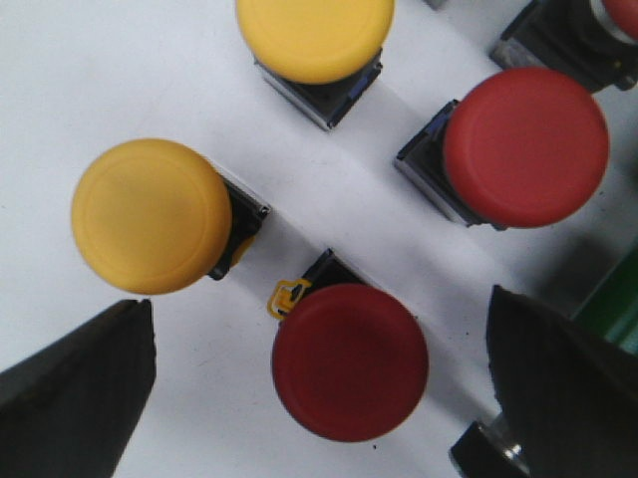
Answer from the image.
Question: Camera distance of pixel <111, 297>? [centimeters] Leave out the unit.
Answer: 19.3

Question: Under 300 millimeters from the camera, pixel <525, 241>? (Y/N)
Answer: Y

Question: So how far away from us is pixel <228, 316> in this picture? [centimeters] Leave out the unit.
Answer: 19.3

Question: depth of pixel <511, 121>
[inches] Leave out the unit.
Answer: 4.5

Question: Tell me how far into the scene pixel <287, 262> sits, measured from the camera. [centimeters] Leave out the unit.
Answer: 19.2

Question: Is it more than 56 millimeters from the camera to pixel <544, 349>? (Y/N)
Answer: Y

